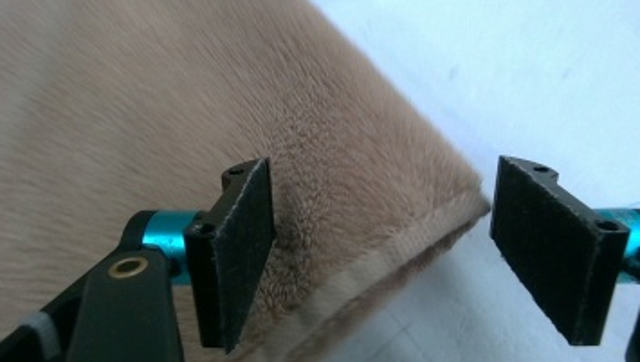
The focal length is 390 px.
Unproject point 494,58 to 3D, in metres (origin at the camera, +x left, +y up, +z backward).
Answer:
(-0.063, 0.044, -0.136)

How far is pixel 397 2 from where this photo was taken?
149 millimetres

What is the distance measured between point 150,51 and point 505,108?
0.479ft

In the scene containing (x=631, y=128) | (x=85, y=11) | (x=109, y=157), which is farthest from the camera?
(x=85, y=11)

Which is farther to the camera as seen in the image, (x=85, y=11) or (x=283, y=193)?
(x=85, y=11)

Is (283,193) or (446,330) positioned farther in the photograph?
(283,193)

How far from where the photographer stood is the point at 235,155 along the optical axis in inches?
5.49

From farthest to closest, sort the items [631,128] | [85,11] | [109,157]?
[85,11], [109,157], [631,128]

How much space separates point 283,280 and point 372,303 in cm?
2.4

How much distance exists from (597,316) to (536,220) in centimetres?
2.0

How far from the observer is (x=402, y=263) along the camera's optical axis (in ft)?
0.315

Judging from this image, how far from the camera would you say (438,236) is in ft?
0.323

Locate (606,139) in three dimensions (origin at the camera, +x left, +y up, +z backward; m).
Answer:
(-0.093, 0.013, -0.121)

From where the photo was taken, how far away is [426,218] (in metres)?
0.102

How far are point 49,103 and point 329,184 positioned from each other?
0.124 metres

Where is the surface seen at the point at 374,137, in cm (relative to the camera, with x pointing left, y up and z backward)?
(-1.8, 1.5, -13.1)

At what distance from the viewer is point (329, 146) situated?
0.135 meters

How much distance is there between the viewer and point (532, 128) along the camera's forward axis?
0.125 metres

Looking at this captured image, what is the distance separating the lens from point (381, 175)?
12.1 centimetres

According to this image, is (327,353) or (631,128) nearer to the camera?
(327,353)

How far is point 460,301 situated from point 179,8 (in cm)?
16.7

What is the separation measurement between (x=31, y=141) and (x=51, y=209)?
0.035 meters

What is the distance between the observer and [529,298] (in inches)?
4.18
